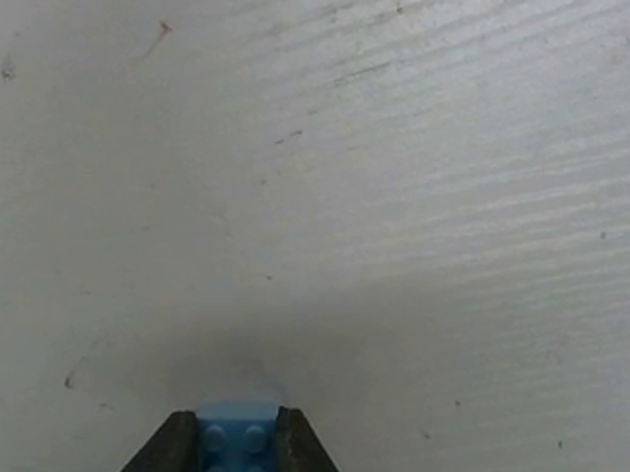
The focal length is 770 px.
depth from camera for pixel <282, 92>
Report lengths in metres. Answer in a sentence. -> From the lens, pixel <282, 92> is about 0.148 m away.
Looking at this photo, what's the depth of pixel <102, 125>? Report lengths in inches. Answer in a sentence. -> From where the picture was taken, pixel <102, 125> is about 6.0 in away.
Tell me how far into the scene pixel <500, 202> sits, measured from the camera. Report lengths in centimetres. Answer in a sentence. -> Relative to the camera, pixel <500, 202> sits at a depth of 14.6 cm.
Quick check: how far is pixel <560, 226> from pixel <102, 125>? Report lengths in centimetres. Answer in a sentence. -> The Euclidean distance from pixel <560, 226> to pixel <102, 125> measures 8.9 cm.
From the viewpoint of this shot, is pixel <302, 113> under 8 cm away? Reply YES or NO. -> NO
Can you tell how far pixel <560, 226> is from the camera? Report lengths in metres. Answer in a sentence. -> The z-distance from the camera to pixel <560, 226> is 0.145 m.
